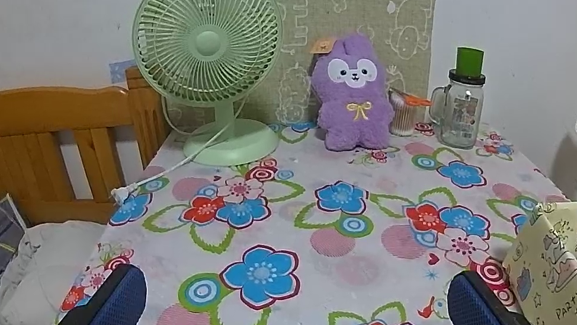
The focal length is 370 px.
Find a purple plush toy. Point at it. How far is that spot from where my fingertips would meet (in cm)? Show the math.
Where the fingertips would meet: at (294, 258), depth ~ 13.1 cm
Purple plush toy: at (353, 98), depth ~ 62.2 cm
Forward = object depth - fingertip depth = 62.2 - 13.1 = 49.1 cm
Right of the fingertips ~ 10.3 cm
Down from the fingertips ~ -14.6 cm
Total distance = sqrt(forward**2 + right**2 + down**2) = sqrt(49.1**2 + 10.3**2 + (-14.6)**2) = 52.2 cm
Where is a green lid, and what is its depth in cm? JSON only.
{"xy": [470, 63], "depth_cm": 58.5}
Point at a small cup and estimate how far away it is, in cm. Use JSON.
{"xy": [404, 116], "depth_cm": 68.1}
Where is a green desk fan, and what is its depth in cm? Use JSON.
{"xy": [211, 80], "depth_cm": 49.9}
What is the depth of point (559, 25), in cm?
66.7
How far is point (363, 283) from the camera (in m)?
0.361
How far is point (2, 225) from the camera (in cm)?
68.9
